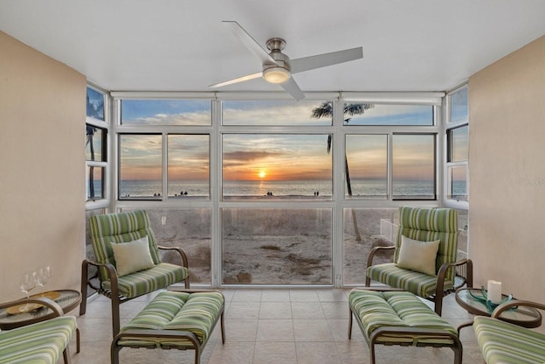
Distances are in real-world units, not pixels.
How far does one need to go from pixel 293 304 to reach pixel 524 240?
7.63ft

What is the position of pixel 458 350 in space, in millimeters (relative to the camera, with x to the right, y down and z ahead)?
(1201, 1083, 1904)

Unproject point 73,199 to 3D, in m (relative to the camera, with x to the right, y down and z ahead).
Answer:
(-2.14, 0.19, 3.21)

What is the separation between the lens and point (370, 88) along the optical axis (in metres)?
3.74

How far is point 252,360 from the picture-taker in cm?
237

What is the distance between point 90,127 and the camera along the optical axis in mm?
3667

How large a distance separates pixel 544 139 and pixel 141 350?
379 cm

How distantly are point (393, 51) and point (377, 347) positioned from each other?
8.57ft

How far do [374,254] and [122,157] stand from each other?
138 inches

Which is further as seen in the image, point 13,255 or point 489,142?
point 489,142

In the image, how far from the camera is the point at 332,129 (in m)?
3.96

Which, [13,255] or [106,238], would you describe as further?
[106,238]

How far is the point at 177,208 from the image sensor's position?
4032mm

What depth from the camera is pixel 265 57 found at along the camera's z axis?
203cm

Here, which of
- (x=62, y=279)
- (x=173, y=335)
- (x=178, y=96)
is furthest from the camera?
(x=178, y=96)

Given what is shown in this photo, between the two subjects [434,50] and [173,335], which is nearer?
[173,335]

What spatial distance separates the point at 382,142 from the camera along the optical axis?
159 inches

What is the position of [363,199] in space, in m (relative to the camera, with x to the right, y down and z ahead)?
(1.23, 0.24, 3.98)

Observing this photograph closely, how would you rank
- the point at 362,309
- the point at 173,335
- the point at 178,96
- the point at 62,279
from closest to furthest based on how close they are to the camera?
the point at 173,335, the point at 362,309, the point at 62,279, the point at 178,96

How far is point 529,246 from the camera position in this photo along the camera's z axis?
8.33 ft

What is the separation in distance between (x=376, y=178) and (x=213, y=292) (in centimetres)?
263

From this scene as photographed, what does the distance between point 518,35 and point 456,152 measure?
5.55 feet

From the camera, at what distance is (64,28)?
230 centimetres
